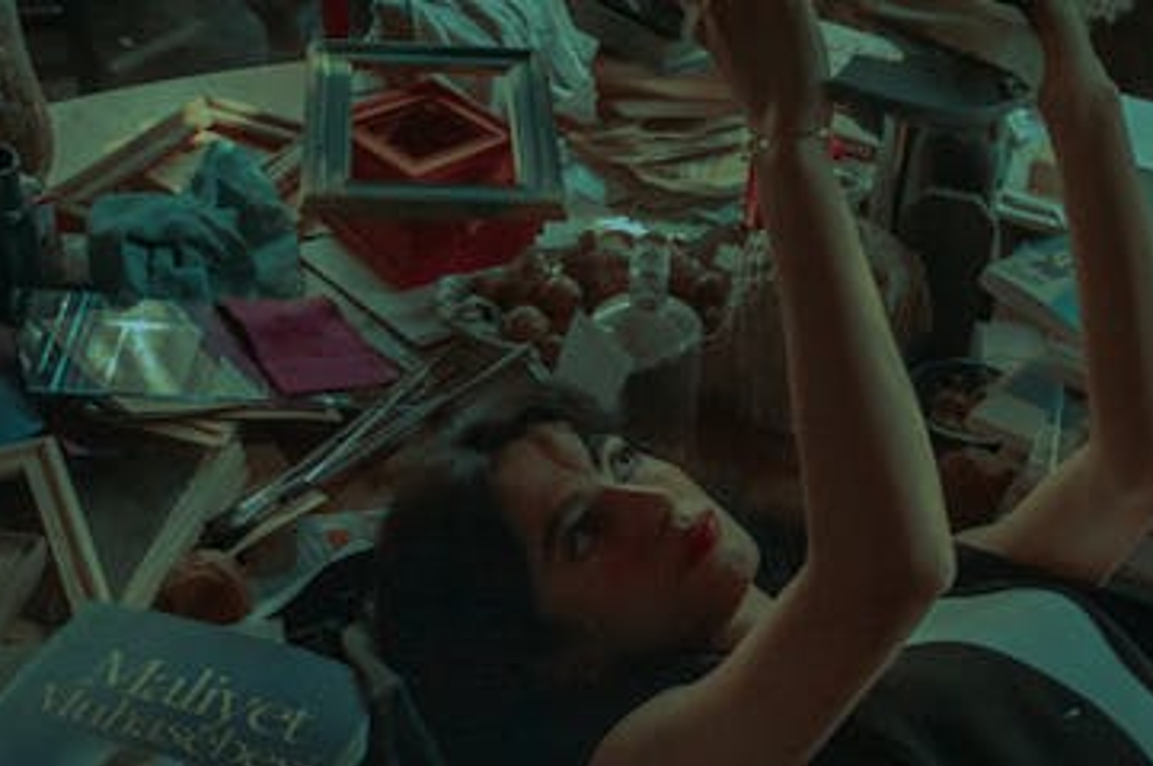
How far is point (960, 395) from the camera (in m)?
1.20
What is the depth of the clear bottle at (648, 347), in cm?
111.1
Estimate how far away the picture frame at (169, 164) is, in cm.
137.5
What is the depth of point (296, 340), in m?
1.16
